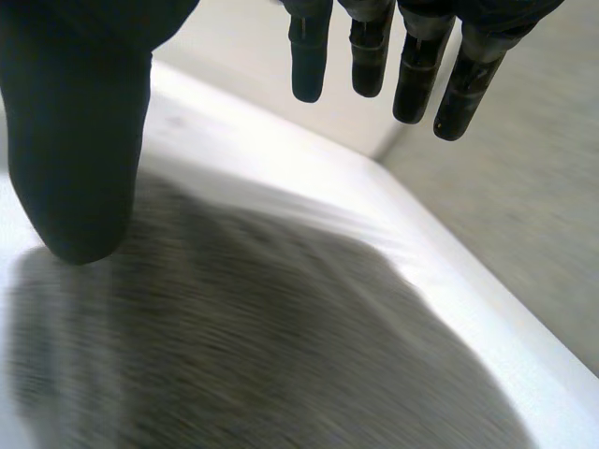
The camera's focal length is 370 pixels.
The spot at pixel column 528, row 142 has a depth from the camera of 66.7 centimeters.
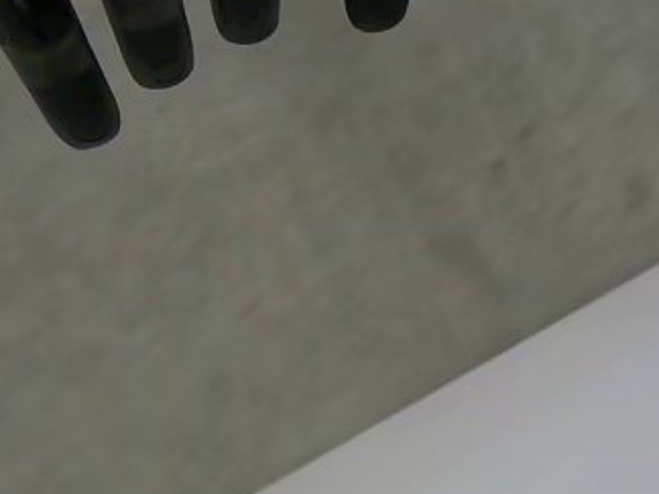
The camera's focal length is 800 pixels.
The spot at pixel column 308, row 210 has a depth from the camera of 68.8 centimeters.
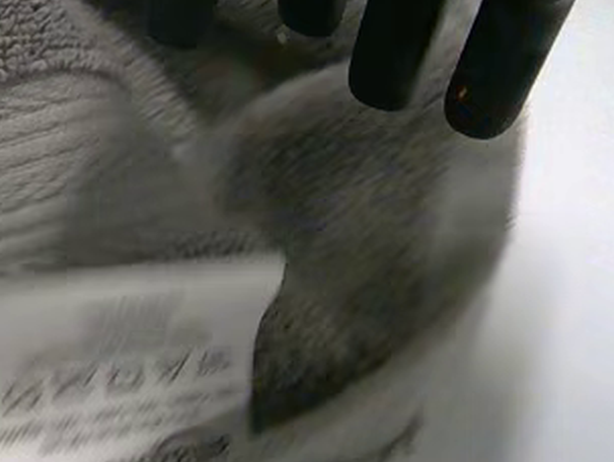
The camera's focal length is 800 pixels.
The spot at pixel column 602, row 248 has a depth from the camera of 38.2 centimeters.
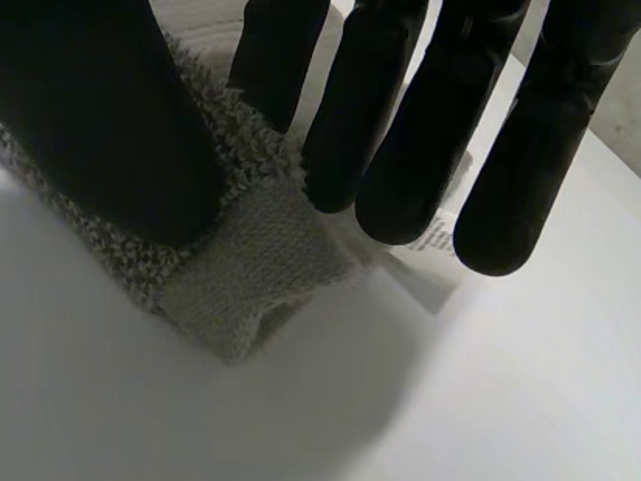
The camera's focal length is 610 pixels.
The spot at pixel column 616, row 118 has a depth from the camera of 57.9 centimeters.
